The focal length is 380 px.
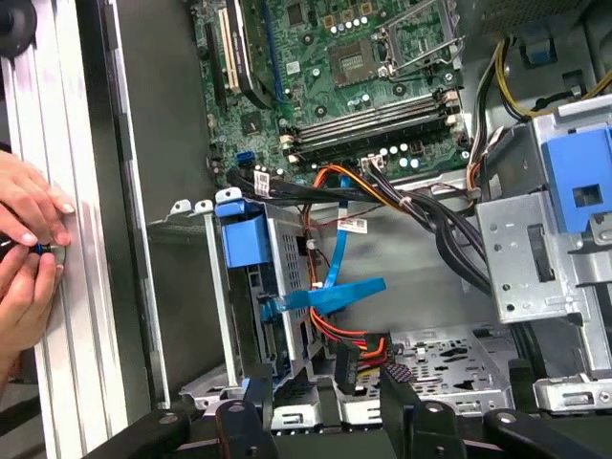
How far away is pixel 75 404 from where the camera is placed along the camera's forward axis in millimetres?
457

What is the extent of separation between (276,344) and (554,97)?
31.1 cm

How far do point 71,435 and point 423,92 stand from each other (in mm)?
555

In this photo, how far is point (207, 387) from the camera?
0.25m

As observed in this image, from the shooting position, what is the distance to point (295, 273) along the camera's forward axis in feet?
0.88

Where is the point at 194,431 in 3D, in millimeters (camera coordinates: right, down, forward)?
(-30, 54, 104)

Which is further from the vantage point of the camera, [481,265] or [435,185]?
[435,185]

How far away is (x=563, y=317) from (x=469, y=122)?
8.06 inches

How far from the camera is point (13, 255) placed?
0.41m

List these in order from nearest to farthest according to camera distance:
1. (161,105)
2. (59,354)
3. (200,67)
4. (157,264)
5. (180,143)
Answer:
1. (157,264)
2. (161,105)
3. (180,143)
4. (200,67)
5. (59,354)

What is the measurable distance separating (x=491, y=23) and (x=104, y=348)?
509mm

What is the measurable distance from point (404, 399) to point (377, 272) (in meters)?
0.25

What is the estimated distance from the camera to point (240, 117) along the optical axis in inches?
15.39

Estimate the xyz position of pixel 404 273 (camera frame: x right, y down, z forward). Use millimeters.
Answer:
(96, 36, 362)

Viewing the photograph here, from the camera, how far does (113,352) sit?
0.45 m

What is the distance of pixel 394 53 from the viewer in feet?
1.13

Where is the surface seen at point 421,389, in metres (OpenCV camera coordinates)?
(0.072, 0.095, 0.232)

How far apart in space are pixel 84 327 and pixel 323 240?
317 millimetres

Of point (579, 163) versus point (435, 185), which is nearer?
point (579, 163)

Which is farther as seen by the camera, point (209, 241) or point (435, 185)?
point (435, 185)

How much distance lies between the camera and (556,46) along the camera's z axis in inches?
12.84

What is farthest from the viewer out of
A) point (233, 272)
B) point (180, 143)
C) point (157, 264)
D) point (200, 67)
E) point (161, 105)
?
point (200, 67)

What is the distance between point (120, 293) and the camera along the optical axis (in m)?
0.23
